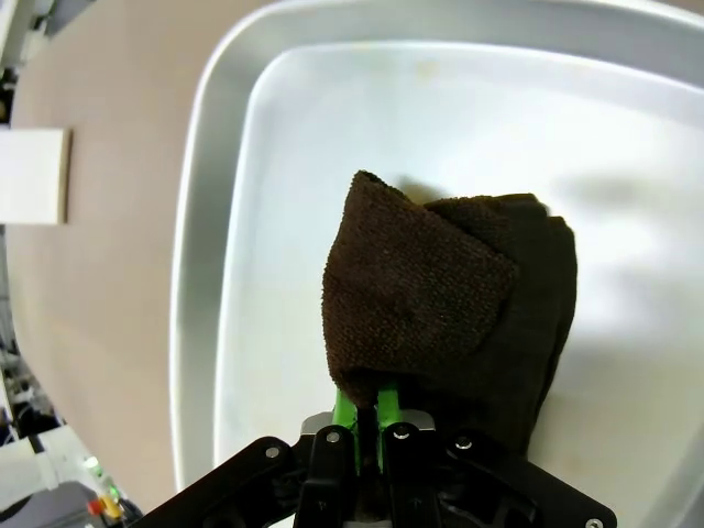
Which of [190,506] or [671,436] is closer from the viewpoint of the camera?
[190,506]

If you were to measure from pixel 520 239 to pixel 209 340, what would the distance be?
179 mm

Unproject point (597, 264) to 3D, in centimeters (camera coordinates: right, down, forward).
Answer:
(8.6, -0.2, 12.3)

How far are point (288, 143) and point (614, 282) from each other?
15.5cm

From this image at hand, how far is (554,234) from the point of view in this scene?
12.5 centimetres

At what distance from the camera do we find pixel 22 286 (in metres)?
0.56

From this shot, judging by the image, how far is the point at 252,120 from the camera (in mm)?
198

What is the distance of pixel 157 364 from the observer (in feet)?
0.92

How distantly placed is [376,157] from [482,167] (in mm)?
45

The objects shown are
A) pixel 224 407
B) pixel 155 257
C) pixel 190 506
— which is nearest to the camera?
pixel 190 506

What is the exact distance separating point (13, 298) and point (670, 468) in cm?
98.5

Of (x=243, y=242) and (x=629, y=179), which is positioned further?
(x=243, y=242)

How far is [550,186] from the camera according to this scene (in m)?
0.13

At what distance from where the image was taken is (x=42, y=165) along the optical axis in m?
0.35

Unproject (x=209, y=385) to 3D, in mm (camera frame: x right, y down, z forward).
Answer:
(-88, 71, 232)

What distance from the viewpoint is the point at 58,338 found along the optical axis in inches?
17.21

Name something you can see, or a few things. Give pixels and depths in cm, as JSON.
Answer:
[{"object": "tray floor", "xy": [329, 133], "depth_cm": 17.5}, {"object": "folded cloth", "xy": [441, 296], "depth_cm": 12.2}]

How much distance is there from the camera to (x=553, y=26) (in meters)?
0.11
